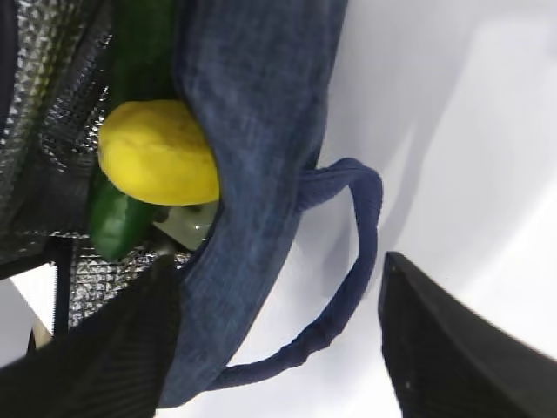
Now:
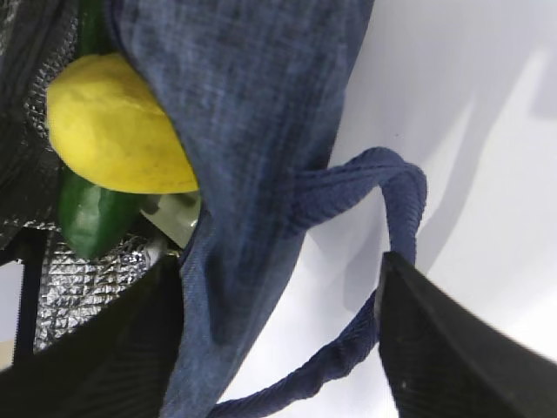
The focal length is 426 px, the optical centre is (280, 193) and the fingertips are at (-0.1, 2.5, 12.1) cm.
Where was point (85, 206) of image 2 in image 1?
[114, 213]
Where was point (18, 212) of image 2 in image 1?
[45, 224]
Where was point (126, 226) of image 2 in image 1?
[143, 232]
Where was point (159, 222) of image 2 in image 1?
[168, 229]
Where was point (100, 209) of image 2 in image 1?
[126, 215]
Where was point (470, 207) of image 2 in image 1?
[416, 205]
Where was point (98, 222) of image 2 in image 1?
[124, 226]
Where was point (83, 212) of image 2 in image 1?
[112, 218]
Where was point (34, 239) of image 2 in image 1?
[61, 245]
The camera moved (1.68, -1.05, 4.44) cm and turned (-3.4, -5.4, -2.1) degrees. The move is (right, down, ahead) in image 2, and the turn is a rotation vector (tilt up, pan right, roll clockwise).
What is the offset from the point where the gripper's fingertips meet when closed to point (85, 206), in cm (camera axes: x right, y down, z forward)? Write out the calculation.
Match in image 1: (114, 213)
Lens distortion: small
Without the rotation = (114, 213) rotated by (3.4, 5.4, 2.1) degrees = (159, 182)
Shift in x = 159 - 85 = 74 px
Pixels from centre = 159 - 280 = -121 px
Depth = (focal length × move right - pixels from centre × move ahead) / shift = (426 × 1.68 - (-121) × 4.44) / 74 = (715.68 - (-537.24)) / 74 = 1252.92 / 74 = 16.9 cm
Right of the camera = (x - centre x) × depth / focal length = (85 - 280) × 16.9 / 426 = -7.7 cm
Down from the camera = (y - centre y) × depth / focal length = (206 - 193) × 16.9 / 426 = 0.5 cm
From the fingertips = (right, down, depth) - fingertips = (-7.7, 0.5, 16.9) - (-0.1, 2.5, 12.1) = (-7.6, -2.0, 4.8) cm
Between the fingers? no
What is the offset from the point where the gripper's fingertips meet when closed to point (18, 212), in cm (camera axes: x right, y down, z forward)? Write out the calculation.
Match in image 1: (45, 224)
Lens distortion: small
Without the rotation = (45, 224) rotated by (3.4, 5.4, 2.1) degrees = (95, 190)
Shift in x = 95 - 18 = 77 px
Pixels from centre = 95 - 280 = -185 px
Depth = (focal length × move right - pixels from centre × move ahead) / shift = (426 × 1.68 - (-185) × 4.44) / 77 = (715.68 - (-821.4)) / 77 = 1537.08 / 77 = 20.0 cm
Right of the camera ≈ -12.1 cm
Down from the camera ≈ 0.9 cm
From the fingertips = (right, down, depth) - fingertips = (-12.1, 0.9, 20.0) - (-0.1, 2.5, 12.1) = (-12.0, -1.6, 7.9) cm
Between the fingers? no
